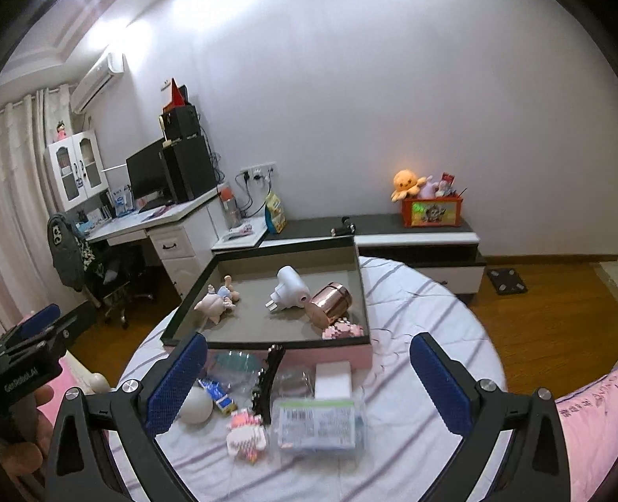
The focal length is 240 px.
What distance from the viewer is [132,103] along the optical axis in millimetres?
1324

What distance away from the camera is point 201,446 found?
0.608 ft

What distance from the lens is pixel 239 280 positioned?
47.3 centimetres

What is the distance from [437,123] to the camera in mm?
1098

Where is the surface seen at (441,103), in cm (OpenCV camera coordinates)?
(73.7, -84.1, 102.9)

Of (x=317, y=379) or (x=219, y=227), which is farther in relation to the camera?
(x=219, y=227)

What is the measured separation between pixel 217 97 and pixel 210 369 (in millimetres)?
1571

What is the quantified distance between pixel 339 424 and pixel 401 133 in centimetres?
138.8

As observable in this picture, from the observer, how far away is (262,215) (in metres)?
1.60

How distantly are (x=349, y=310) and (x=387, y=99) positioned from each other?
4.118 feet

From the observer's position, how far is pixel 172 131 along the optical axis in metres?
1.13

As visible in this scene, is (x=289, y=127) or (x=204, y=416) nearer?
(x=204, y=416)

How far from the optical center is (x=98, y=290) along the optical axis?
137.4cm

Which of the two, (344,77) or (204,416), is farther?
(344,77)

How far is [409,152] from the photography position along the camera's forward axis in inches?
48.24

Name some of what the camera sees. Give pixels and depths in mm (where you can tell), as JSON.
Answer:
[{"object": "pale piglet doll", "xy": [217, 302], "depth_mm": 371}, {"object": "shiny copper canister", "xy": [329, 309], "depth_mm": 310}, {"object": "smooth white plug", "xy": [290, 292], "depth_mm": 349}, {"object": "shallow dark-rimmed tray", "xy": [357, 287]}]

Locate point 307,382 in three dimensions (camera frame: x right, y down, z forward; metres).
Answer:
(-0.002, 0.154, 0.258)

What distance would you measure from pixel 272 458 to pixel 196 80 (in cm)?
184.2
